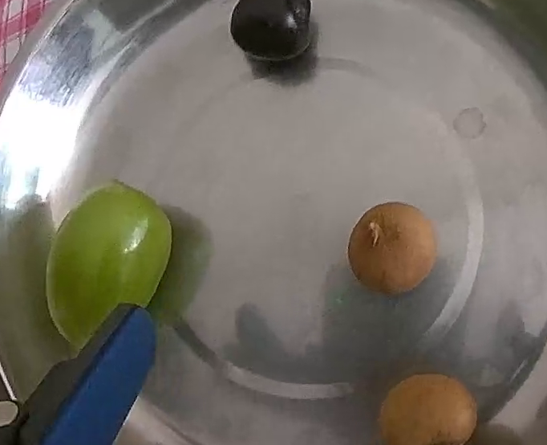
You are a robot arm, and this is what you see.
**Question:** Taking depth into account, what's the distance between the spot at pixel 451,398 and the spot at pixel 400,398? Tell me briefly.
**Answer:** Around 1.4 cm.

**Question:** Taking depth into account, what's the distance between the spot at pixel 182,433 and the spot at pixel 418,317? Tell me briefly.
**Answer:** ~8.7 cm

**Question:** Which would the camera see as farther away: the spot at pixel 451,398 or the spot at pixel 418,317? Tell me briefly.
**Answer:** The spot at pixel 418,317, it's more distant.

**Question:** Out of the spot at pixel 182,433 and the spot at pixel 400,398, which is closer in? Tell me briefly.
**Answer:** The spot at pixel 400,398, it seems.

**Question:** Give the depth of the spot at pixel 334,283 relative to the camera. Tell me briefly.
**Answer:** It's about 15.1 cm away.

